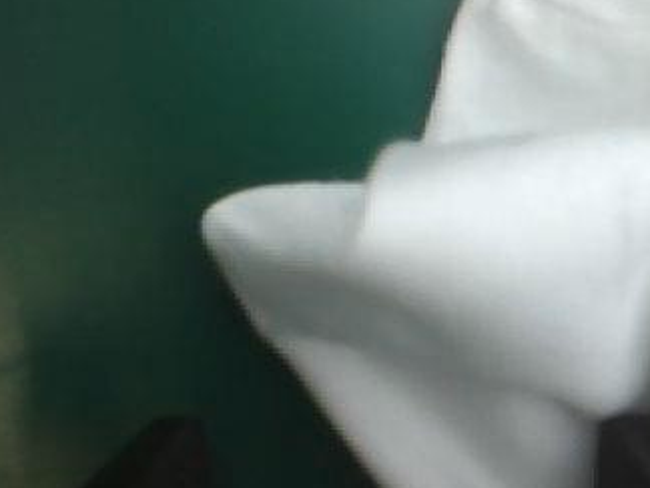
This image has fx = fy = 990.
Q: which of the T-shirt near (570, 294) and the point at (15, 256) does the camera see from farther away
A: point at (15, 256)
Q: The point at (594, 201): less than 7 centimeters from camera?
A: no
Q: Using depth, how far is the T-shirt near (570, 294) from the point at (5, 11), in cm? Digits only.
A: 7.8
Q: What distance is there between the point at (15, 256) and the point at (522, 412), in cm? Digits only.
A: 6.8
